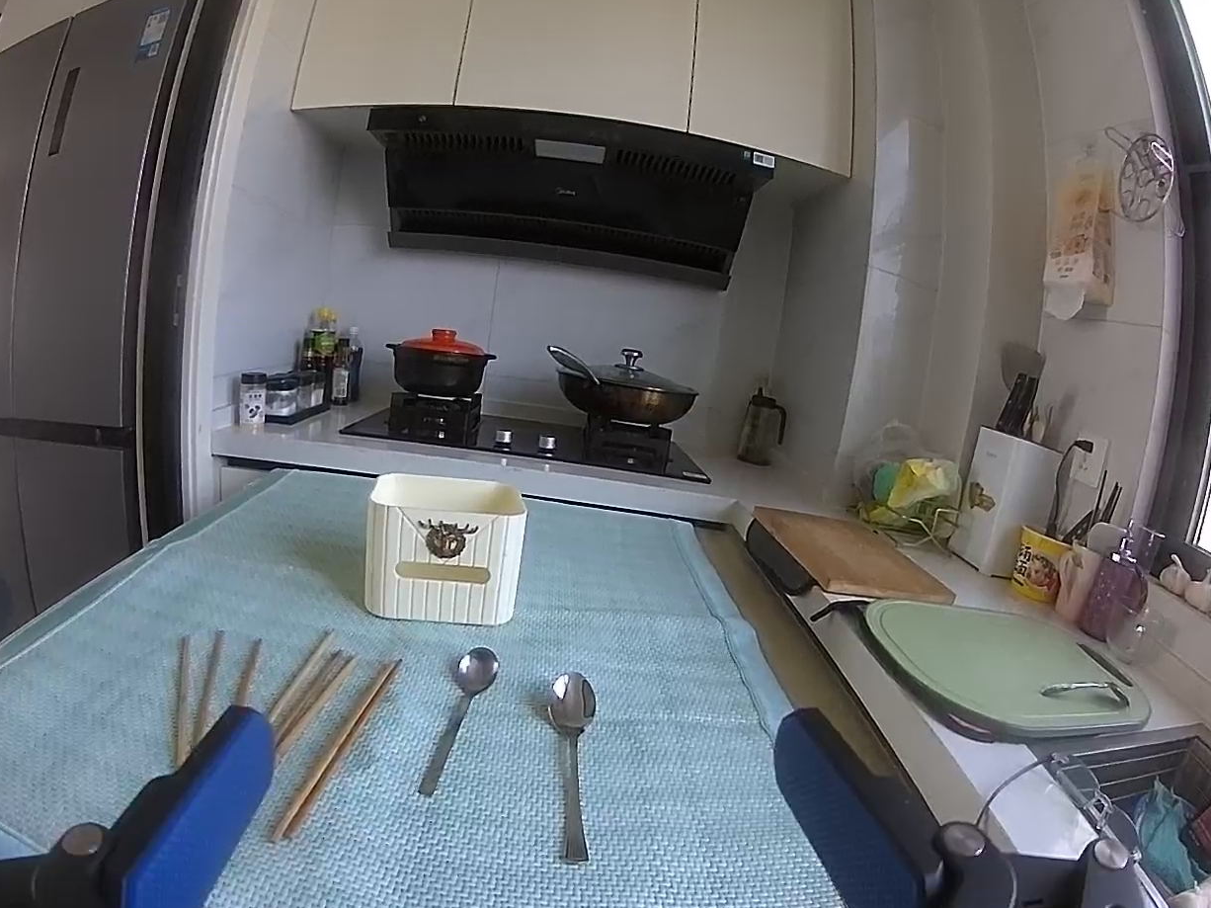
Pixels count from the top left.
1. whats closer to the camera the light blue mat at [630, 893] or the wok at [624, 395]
When the light blue mat at [630, 893] and the wok at [624, 395] are compared by distance to the camera, the closer is the light blue mat.
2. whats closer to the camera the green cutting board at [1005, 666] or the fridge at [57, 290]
When the green cutting board at [1005, 666] and the fridge at [57, 290] are compared by distance to the camera, the closer is the green cutting board.
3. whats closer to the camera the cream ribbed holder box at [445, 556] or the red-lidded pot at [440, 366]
When the cream ribbed holder box at [445, 556] and the red-lidded pot at [440, 366] are compared by distance to the camera, the closer is the cream ribbed holder box.
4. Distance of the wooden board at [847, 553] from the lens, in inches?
In this image, the depth of the wooden board at [847, 553] is roughly 30.1 in.
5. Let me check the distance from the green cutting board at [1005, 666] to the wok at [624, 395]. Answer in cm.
The vector from the green cutting board at [1005, 666] to the wok at [624, 395] has a length of 88.4 cm.
